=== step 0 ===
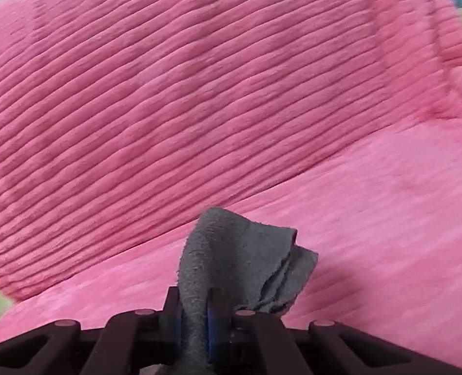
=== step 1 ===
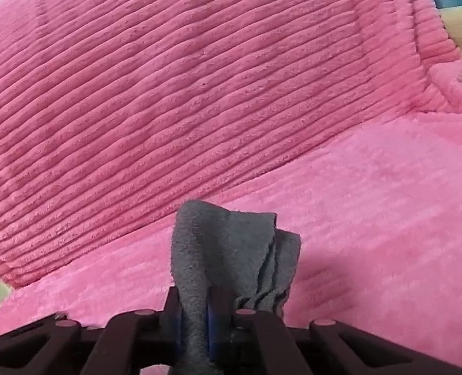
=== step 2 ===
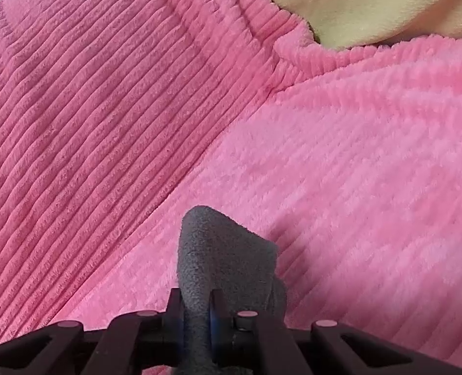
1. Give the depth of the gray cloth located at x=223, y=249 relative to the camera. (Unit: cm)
Roughly 16.2 cm from the viewpoint.
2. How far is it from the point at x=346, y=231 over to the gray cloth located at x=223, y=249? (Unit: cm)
approx 11.6 cm
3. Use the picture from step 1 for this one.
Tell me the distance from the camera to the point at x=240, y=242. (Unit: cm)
16.9 cm or so.
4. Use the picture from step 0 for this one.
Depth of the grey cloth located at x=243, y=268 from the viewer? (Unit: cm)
It's roughly 16.2 cm from the lens.
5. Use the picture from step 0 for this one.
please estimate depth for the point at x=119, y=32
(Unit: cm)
The depth is 41.6 cm.
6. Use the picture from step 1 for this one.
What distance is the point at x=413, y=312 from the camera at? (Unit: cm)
I'd say 21.1 cm.
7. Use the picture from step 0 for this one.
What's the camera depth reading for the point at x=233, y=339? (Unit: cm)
About 9.2 cm.
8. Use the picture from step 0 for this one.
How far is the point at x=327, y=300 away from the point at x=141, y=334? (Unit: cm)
About 20.4 cm apart.
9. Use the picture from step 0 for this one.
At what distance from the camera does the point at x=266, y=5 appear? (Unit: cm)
Maybe 44.1 cm.
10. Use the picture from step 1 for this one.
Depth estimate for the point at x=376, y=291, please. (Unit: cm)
The camera is 24.6 cm from the point at x=376, y=291.
